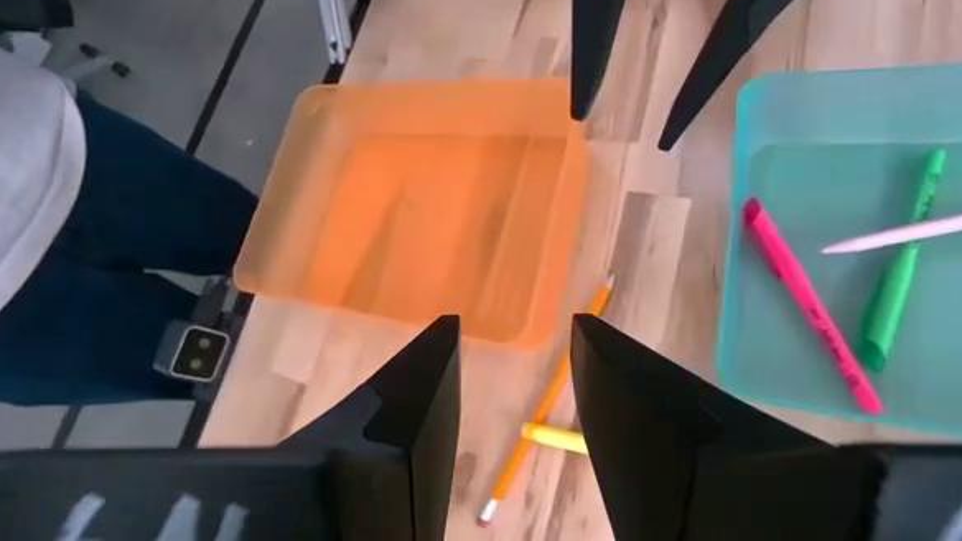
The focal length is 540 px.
Hey, is the pale pink-white pen at (895, 235) off to the right of your fingertips? Answer yes or no. yes
Which lateral side of the green pen at (883, 312), as seen in the photo, are the fingertips on? left
Judging by the photo, is the orange pencil at (503, 489) more to the left or more to the right than the green pen at (883, 312)? left
